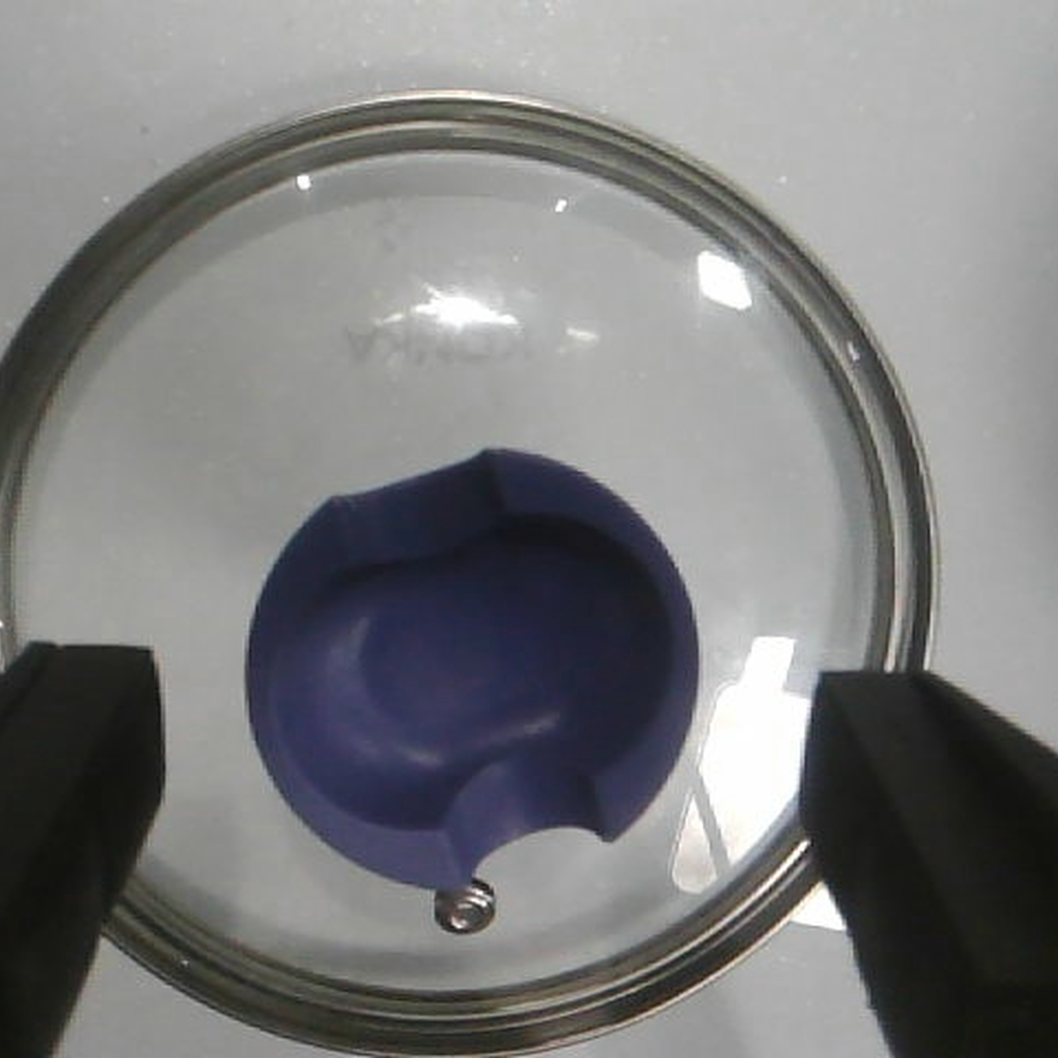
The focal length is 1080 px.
**From this view, does the blue funnel-shaped knob appear wider than 5 centimeters? True or false?**
True.

**To be placed on the blue funnel-shaped knob, does the lid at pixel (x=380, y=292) have to go down or up in the frame?**
Down.

